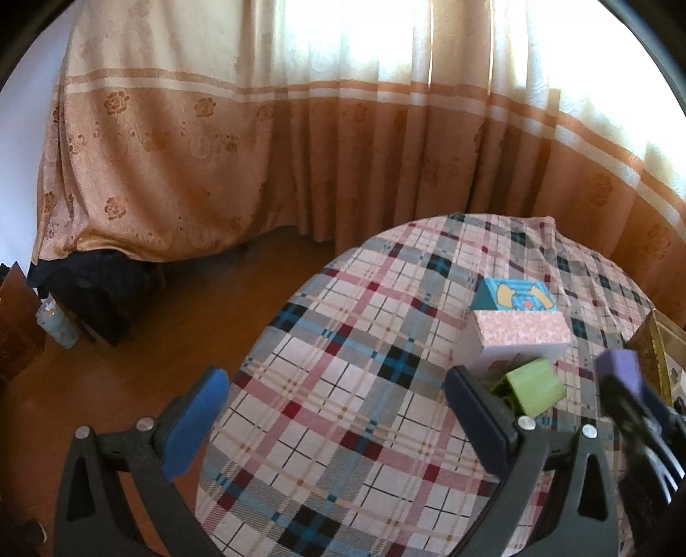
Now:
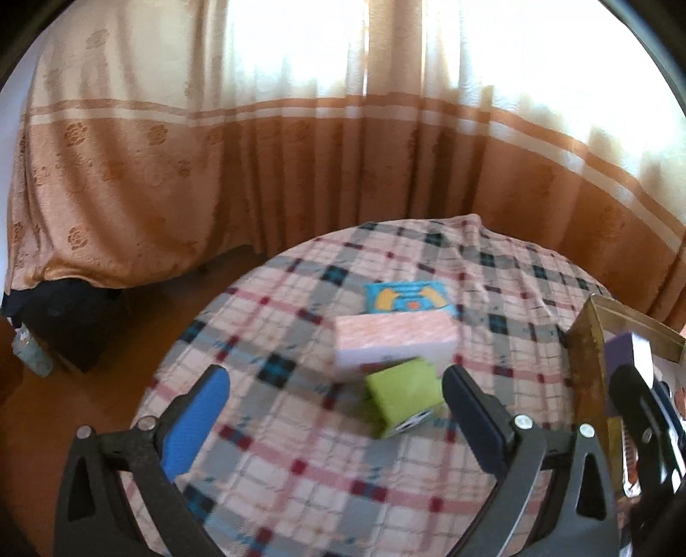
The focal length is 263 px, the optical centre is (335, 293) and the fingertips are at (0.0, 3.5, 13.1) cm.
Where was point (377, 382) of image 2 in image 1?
[514, 380]
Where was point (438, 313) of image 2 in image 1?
[555, 314]
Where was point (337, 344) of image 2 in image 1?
[485, 340]
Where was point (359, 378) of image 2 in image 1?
[486, 375]
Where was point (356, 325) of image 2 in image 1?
[495, 321]
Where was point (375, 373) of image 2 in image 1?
[512, 371]
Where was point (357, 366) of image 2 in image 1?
[490, 363]
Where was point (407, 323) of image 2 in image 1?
[535, 322]
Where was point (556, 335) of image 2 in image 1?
[621, 344]
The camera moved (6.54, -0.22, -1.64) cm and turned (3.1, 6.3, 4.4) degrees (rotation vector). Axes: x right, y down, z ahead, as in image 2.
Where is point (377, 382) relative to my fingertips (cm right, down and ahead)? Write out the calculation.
Same point in image 1: (514, 380)
Lens distortion: too large to triangulate
Depth ~ 13.7 cm
Right of the camera ~ 2.3 cm
Down from the camera ~ 4.8 cm
Offset = (right, down, depth) - fingertips = (2.3, 4.8, 13.7) - (0.0, 3.5, 13.1) = (2.3, 1.3, 0.6) cm
Would the fingertips close on that exact spot? maybe
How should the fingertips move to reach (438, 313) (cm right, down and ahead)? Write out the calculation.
Same point in image 1: (555, 314)
Lens distortion: too large to triangulate
Depth ~ 16.0 cm
Right of the camera ~ 6.7 cm
Down from the camera ~ 1.3 cm
Offset = (right, down, depth) - fingertips = (6.7, 1.3, 16.0) - (0.0, 3.5, 13.1) = (6.7, -2.2, 2.9) cm
Would the fingertips close on that exact spot? no
